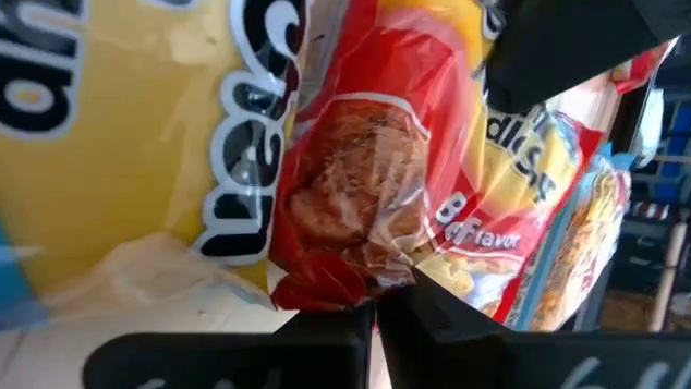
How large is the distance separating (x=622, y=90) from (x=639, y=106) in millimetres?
63

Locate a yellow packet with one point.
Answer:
(160,108)

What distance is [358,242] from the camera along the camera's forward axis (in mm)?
78

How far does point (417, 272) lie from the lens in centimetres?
8.3

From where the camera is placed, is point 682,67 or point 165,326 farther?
point 682,67

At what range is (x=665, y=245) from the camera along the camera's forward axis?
80.01 inches

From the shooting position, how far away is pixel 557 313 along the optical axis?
20.6 centimetres

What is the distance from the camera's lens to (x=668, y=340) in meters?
0.04

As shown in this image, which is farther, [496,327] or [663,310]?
[663,310]

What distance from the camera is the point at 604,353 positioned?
0.04 metres

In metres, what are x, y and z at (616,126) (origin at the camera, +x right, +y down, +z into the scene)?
(0.283, -0.070, 0.366)

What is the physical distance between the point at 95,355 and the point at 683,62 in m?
5.56

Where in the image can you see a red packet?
(356, 185)

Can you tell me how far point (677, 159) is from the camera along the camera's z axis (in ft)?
7.86

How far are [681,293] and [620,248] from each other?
1.180ft

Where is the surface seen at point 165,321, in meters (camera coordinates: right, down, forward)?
(-0.043, 0.031, 0.084)

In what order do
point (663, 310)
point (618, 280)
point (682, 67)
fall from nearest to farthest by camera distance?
point (663, 310) → point (618, 280) → point (682, 67)

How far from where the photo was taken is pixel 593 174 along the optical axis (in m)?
0.19

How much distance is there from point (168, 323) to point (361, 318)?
5.1cm
